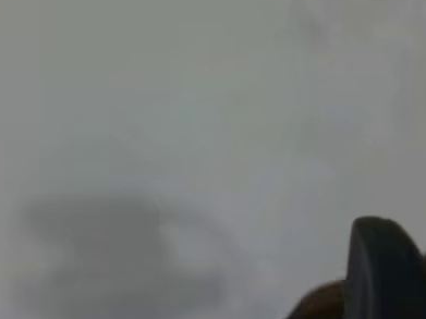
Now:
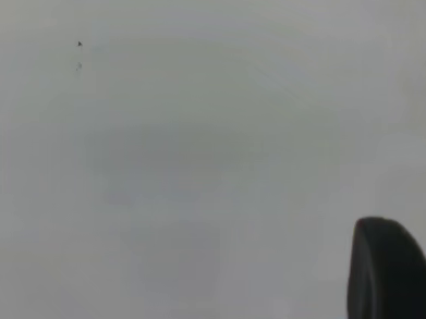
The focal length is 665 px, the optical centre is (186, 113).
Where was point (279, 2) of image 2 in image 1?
[160, 51]
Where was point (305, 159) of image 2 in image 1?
[213, 208]
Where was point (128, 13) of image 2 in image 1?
[17, 95]
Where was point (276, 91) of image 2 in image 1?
[175, 147]
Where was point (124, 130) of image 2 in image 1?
[47, 218]
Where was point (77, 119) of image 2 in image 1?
[0, 218]
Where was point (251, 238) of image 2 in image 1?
[181, 292]
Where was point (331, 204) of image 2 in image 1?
[242, 244]
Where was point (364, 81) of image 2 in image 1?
[251, 118]
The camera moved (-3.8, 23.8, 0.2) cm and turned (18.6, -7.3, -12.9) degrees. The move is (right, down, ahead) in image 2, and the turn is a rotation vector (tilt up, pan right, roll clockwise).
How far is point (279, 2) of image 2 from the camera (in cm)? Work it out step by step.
Same point in image 1: (160, 51)
Lens distortion: small
With the camera's turn undone = (160, 51) rotated by (-18.6, 7.3, 12.9) degrees = (235, 274)
Parallax in y = 274 - 2 = 272 px
Pixels from centre = 274 - 113 = 161 px
Depth = (focal length * move down - pixels from centre * move ahead) / parallax = (665 * 23.8 - 161 * 0.2) / 272 = (15827 - 32.2) / 272 = 15794.8 / 272 = 58.1 cm
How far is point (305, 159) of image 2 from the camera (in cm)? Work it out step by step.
Same point in image 1: (213, 208)
Lens distortion: small
With the camera's turn undone = (213, 208) rotated by (-18.6, 7.3, 12.9) degrees = (255, 464)
Parallax in y = 464 - 159 = 305 px
Pixels from centre = 464 - 113 = 351 px
Depth = (focal length * move down - pixels from centre * move ahead) / parallax = (665 * 23.8 - 351 * 0.2) / 305 = (15827 - 70.2) / 305 = 15756.8 / 305 = 51.7 cm
